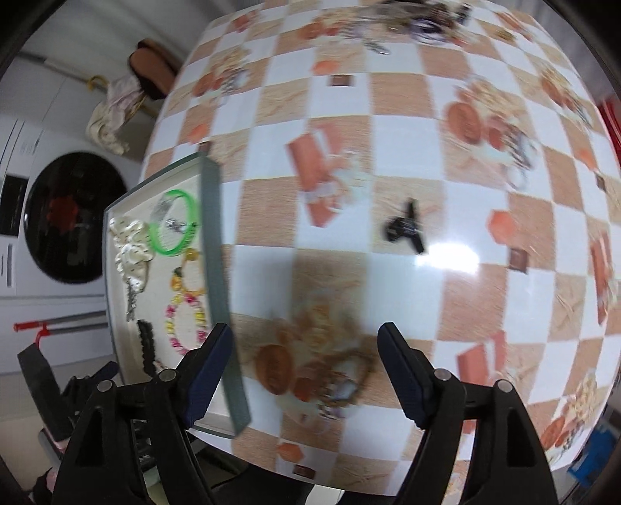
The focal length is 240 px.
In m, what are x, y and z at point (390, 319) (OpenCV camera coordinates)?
(0.068, 0.043, 0.178)

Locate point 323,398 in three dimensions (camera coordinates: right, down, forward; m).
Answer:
(0.017, 0.120, 0.192)

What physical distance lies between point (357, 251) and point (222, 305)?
5.13 inches

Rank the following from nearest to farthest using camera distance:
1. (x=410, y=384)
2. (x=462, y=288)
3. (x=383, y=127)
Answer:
(x=410, y=384)
(x=462, y=288)
(x=383, y=127)

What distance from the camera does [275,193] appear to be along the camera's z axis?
0.701ft

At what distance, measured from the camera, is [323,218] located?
0.20m

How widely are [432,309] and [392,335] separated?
94 millimetres

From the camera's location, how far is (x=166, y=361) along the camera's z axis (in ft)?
0.81

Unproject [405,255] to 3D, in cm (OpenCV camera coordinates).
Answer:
(8.0, -0.7, 17.7)

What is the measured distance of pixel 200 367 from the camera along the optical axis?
7.8cm

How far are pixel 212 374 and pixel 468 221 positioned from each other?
20.3cm

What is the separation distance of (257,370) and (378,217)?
0.586ft

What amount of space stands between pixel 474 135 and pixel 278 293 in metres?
0.24

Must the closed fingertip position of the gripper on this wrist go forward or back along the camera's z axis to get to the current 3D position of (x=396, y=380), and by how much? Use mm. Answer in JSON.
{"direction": "back", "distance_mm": 44}

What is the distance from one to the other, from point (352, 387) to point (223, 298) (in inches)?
5.60

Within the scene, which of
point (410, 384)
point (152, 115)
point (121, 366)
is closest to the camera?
point (410, 384)

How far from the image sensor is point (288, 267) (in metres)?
0.21

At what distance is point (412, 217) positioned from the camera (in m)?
0.17

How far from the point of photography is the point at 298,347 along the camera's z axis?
0.20m

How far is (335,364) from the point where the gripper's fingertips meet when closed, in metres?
0.08

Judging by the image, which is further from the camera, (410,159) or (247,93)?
(247,93)

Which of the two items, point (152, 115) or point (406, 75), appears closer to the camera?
point (406, 75)

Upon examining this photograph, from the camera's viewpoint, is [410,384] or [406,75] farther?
[406,75]

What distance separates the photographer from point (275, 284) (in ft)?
0.69

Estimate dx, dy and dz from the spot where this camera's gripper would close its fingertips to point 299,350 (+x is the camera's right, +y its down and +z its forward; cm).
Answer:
(-0.5, 3.8, 7.2)

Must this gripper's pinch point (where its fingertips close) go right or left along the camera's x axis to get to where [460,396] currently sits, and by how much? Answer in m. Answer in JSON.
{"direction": "right", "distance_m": 0.050}

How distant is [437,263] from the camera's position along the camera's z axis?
168 mm
